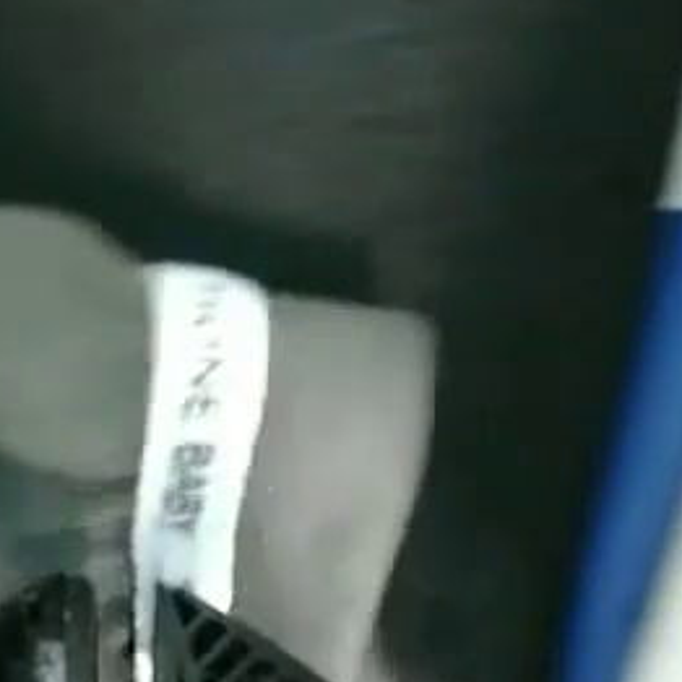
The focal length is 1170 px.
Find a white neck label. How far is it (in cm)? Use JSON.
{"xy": [201, 433], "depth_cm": 13.0}
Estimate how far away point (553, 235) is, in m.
0.13
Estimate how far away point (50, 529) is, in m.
0.13
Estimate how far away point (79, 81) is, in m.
0.12
